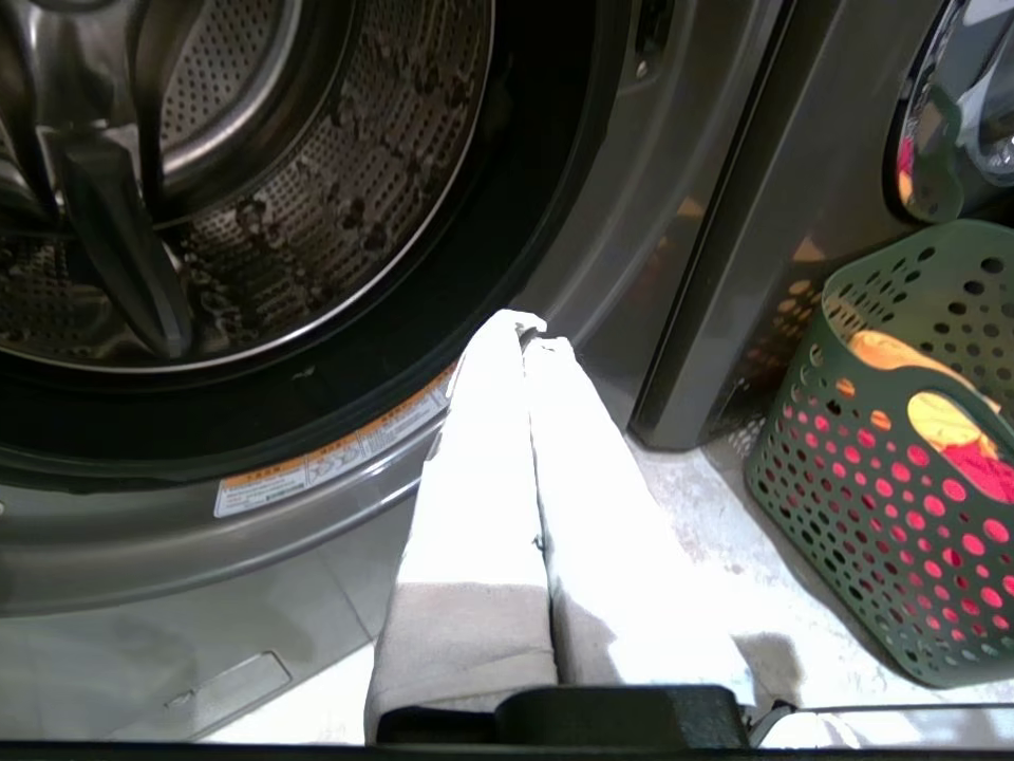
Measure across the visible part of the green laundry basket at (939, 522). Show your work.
Real size ≈ 46.8 cm
Edge pixels: (939, 225), (939, 685)
Size in the image = 685 − 225 = 460 px
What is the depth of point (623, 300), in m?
0.521
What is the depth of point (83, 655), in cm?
43.1
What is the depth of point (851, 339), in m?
0.754
